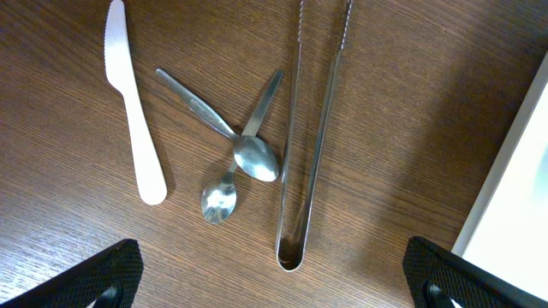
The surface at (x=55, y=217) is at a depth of 0.225 metres.
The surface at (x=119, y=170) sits 0.228 metres from the camera.
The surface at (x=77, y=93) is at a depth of 0.229 metres.
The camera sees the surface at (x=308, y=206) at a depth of 0.232 metres.
